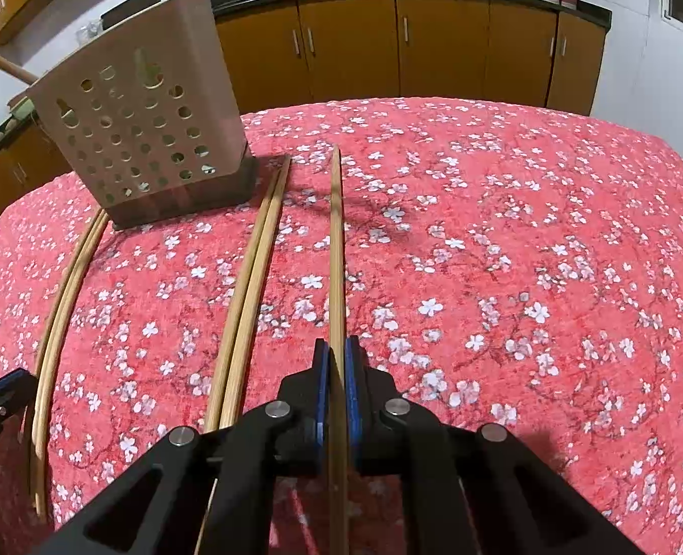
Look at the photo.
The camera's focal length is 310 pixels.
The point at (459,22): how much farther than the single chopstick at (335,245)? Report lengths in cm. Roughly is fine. Approximately 72 cm
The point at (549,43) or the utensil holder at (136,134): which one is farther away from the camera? The point at (549,43)
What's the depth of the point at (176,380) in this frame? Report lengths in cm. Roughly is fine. Approximately 13 cm
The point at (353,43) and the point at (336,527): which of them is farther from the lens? The point at (353,43)
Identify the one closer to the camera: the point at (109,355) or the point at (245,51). The point at (109,355)
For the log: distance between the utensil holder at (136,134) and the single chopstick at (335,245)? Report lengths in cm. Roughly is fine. Approximately 14 cm
